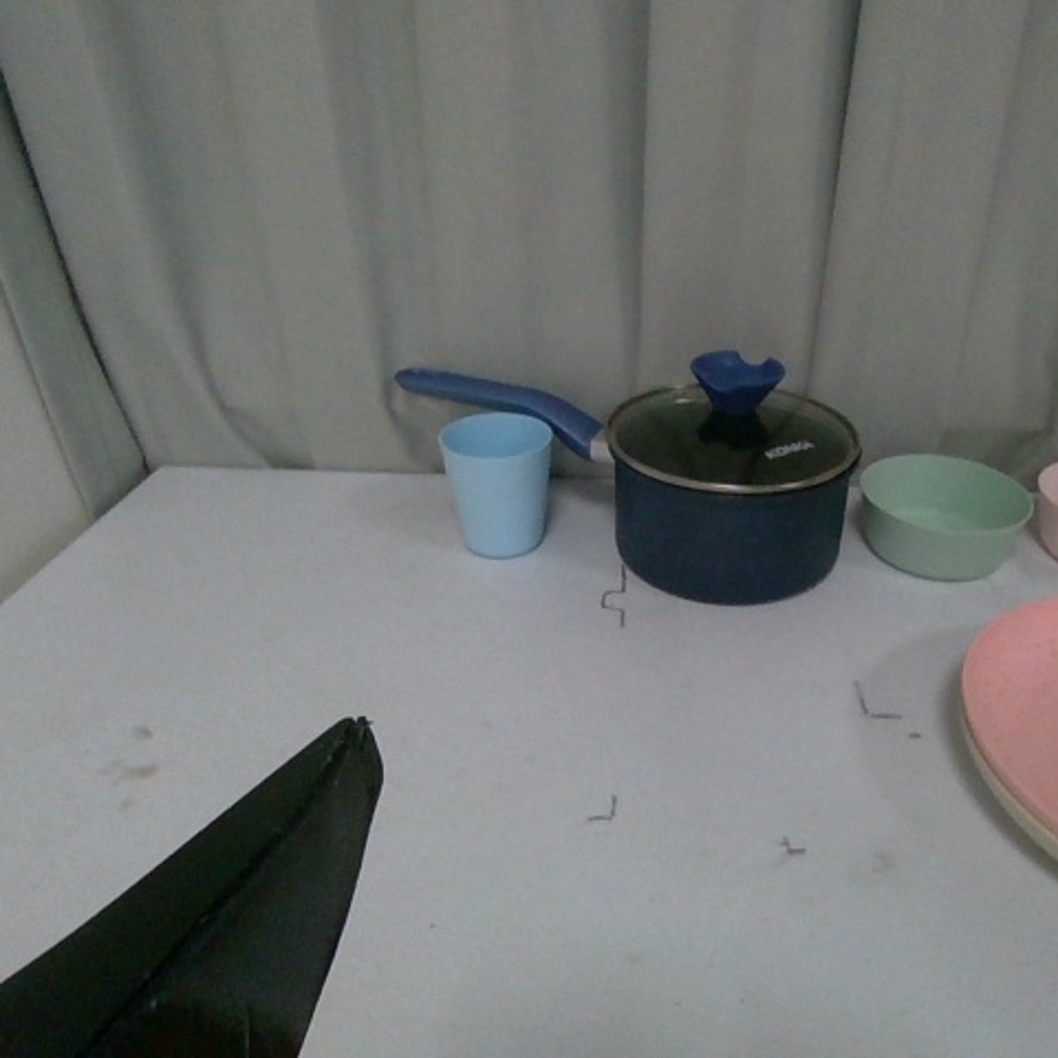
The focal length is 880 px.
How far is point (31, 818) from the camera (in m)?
0.42
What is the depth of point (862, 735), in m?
0.47
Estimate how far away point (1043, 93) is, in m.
0.55
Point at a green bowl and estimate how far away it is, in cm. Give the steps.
Position in the image: (940, 541)
Endpoints: (860, 517), (1030, 517)
Size in the image = 1030 − 860 = 170 px
True size ≈ 11.4 cm
Distance = focal length × true size ÷ size in the image = 880 × 11.4 ÷ 170 = 59.0 cm
